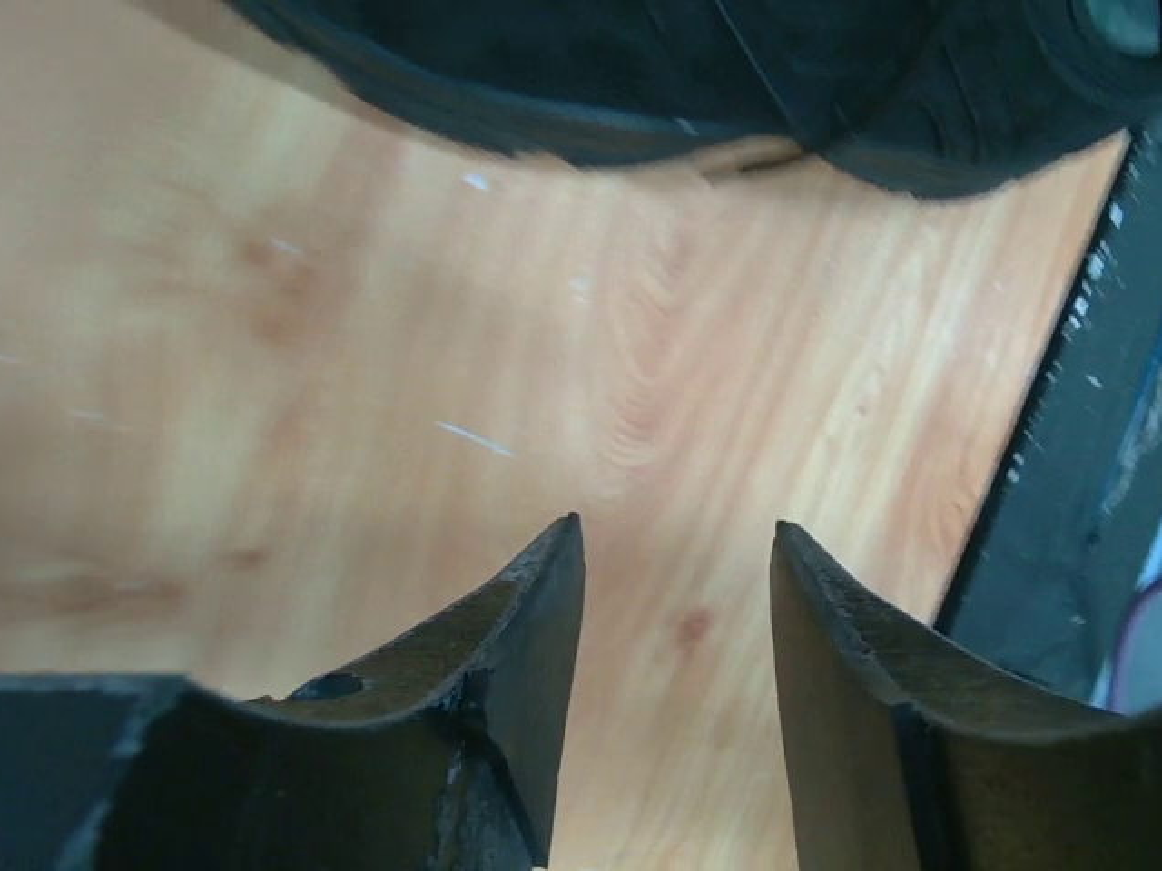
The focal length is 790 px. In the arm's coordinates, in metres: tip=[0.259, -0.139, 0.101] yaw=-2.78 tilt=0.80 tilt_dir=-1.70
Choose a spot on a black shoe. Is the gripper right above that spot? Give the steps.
Black shoe: pixel (939, 95)
Spot straight below the gripper: (536, 438)
Offset right in the image ≈ 0.080 m
Offset up in the image ≈ 0.092 m
Image right, in the arm's axes = (cos(yaw), sin(yaw)) = (cos(-2.78), sin(-2.78)) = (-0.935, -0.354)
Image up, in the arm's axes = (-sin(yaw), cos(yaw)) = (0.354, -0.935)
Move = offset right × image right + offset up × image up = 0.080 × (-0.935, -0.354) + 0.092 × (0.354, -0.935) = (-0.042, -0.114) m
Target = tip + move = (0.259, -0.139) + (-0.042, -0.114) = (0.217, -0.253) m
Distance to move = √((-0.042)² + (-0.114)²) = 0.121 m
Lined up (within 0.02 m)? 0.121 ≥ 0.02, so no
